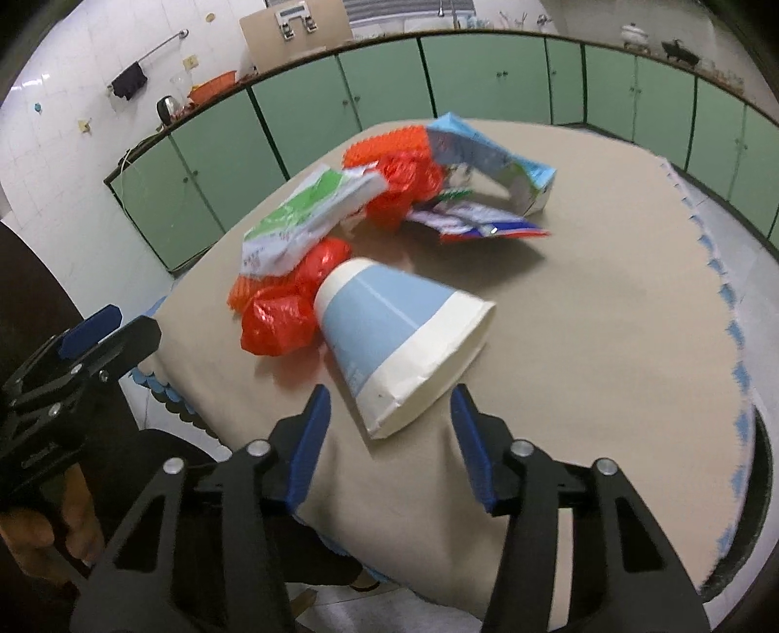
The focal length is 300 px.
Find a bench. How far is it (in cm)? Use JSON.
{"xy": [608, 301], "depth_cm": 15.8}
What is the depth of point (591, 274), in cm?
17.5
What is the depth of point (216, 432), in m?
0.181
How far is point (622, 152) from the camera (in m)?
0.280
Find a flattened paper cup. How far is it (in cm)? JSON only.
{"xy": [399, 335], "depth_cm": 12.9}
